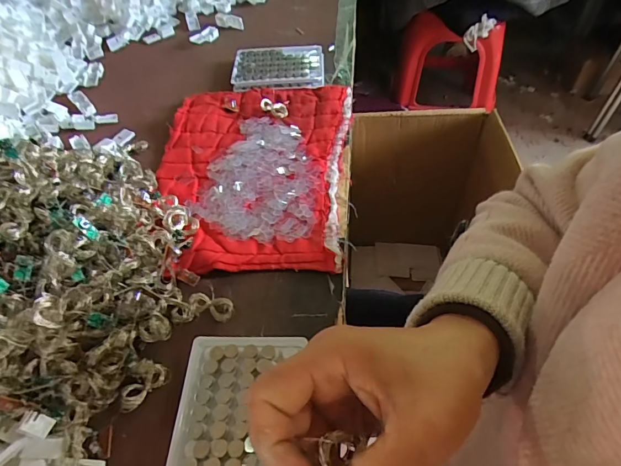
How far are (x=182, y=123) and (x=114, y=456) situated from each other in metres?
0.38

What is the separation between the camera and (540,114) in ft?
5.42

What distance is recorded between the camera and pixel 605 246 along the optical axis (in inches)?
7.86

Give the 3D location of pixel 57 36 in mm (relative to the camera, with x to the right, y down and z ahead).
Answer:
(-438, -341, 708)

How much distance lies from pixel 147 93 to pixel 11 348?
0.46m

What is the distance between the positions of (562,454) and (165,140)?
50.0 centimetres

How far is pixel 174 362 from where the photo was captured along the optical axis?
0.34m

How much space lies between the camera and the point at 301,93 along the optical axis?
0.57m

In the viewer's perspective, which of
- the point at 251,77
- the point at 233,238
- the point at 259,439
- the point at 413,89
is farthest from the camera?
the point at 413,89

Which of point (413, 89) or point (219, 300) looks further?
point (413, 89)

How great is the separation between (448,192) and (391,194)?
0.15 m

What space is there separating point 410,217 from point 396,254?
0.14 m

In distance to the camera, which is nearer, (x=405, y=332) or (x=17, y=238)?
(x=405, y=332)

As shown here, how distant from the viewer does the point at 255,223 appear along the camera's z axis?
424 mm

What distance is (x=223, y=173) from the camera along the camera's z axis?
47.0 centimetres

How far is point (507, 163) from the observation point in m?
1.03

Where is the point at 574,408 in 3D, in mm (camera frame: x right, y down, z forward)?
(119, 79, 184)

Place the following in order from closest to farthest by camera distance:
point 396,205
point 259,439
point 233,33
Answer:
point 259,439 < point 233,33 < point 396,205

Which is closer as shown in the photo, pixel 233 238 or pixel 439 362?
pixel 439 362

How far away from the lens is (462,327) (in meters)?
0.22

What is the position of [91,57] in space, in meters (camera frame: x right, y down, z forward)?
(-0.369, -0.296, 0.690)

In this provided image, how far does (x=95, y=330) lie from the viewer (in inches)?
12.23

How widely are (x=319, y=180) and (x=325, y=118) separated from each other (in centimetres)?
11.5
